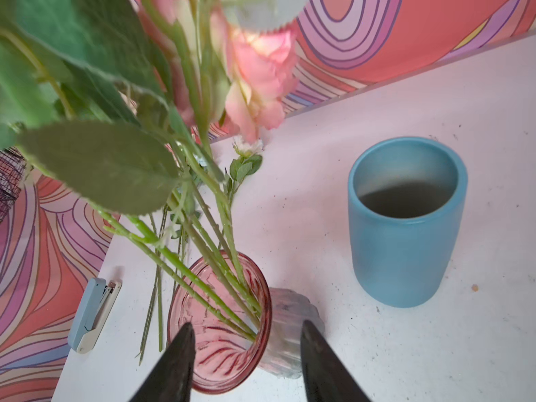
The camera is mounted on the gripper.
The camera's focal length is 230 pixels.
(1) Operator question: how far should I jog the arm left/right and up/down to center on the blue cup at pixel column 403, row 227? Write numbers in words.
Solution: Right one hundred five millimetres; up seven millimetres.
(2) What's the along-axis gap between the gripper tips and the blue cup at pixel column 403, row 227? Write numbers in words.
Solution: Sixty-eight millimetres.
